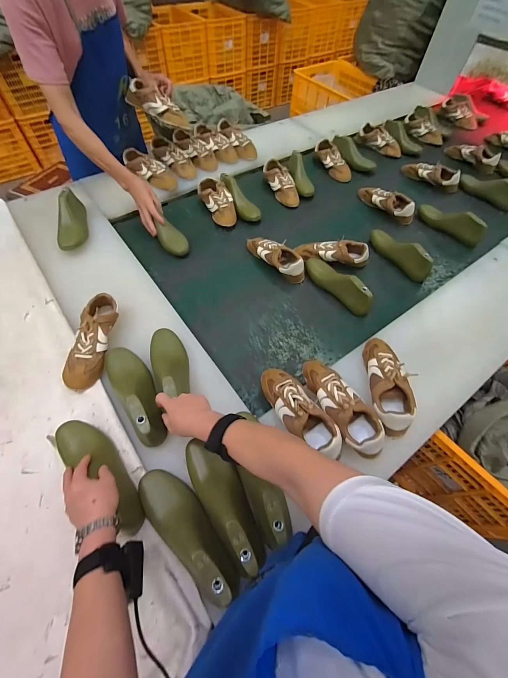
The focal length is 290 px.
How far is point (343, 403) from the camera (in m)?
0.569
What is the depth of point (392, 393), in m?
0.596
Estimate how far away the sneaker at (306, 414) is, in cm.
59.8
